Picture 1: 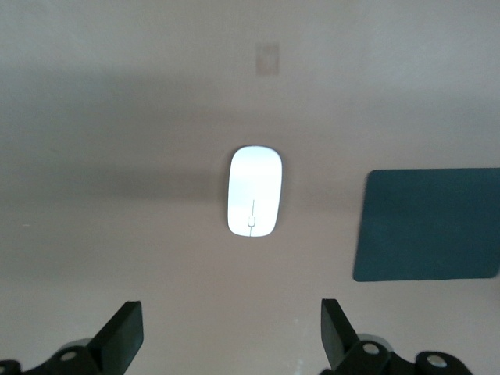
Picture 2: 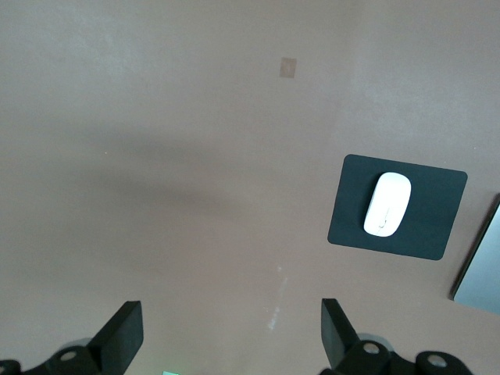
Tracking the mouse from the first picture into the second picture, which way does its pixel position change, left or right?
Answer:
Right.
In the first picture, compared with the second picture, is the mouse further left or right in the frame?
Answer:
Left.
